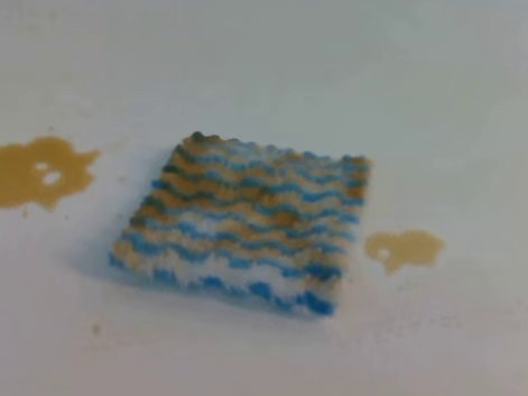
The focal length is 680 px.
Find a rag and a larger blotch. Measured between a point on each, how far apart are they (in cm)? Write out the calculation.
Rag: at (244, 220), depth ~ 33.0 cm
Larger blotch: at (44, 172), depth ~ 34.7 cm
Offset across the image ~ 10.6 cm
Depth offset = 34.7 - 33.0 = 1.7 cm
Total distance = sqrt(offset across the image**2 + depth offset**2) = sqrt(10.6**2 + 1.7**2) = 10.7 cm
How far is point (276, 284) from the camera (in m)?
0.303
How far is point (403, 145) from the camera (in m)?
0.404
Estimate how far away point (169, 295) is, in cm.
29.9
